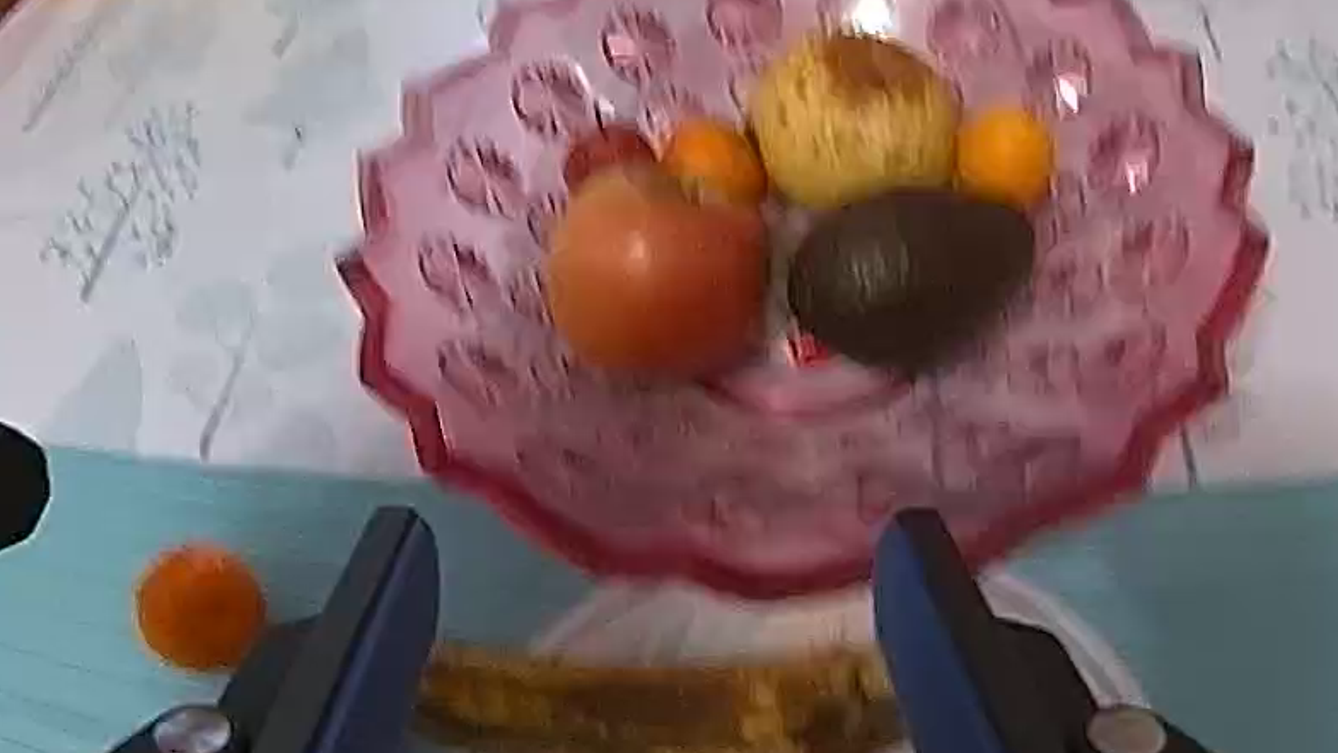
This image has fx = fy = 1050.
To shift a digital zoom from framing the dark avocado to framing the small orange @ x=200, y=596, which horizontal direction must the view pan in the image, right or left?
1) right 2) left
Answer:
2)
If a robot mixed up left and right and fetched what it thought was the right one of the small orange @ x=200, y=596 and the dark avocado in this image, which would it bring, the small orange @ x=200, y=596 or the dark avocado?
1) the small orange 2) the dark avocado
Answer:
1)
